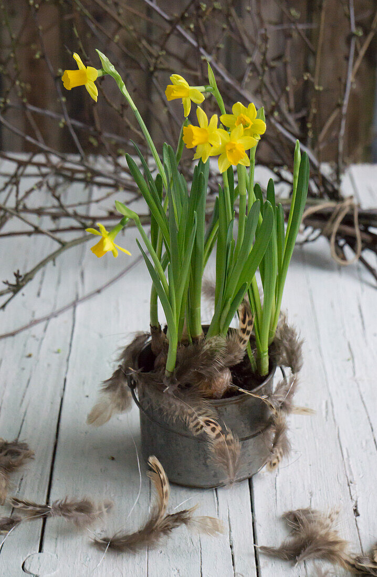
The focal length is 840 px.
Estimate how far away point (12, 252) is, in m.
1.07
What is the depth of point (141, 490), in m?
0.70
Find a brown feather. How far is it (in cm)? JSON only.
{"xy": [157, 520], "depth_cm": 65.1}
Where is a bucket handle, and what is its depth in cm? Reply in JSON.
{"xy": [169, 428], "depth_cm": 66.8}
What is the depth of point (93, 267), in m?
1.04
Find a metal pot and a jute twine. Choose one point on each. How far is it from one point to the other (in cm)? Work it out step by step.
Metal pot: pixel (195, 449), depth: about 66.8 cm
Jute twine: pixel (336, 224), depth: about 97.5 cm
Offset across the image: about 26.2 cm
Depth offset = 97.5 - 66.8 = 30.7 cm
Total distance = sqrt(offset across the image^2 + depth offset^2) = sqrt(26.2^2 + 30.7^2) = 40.4 cm
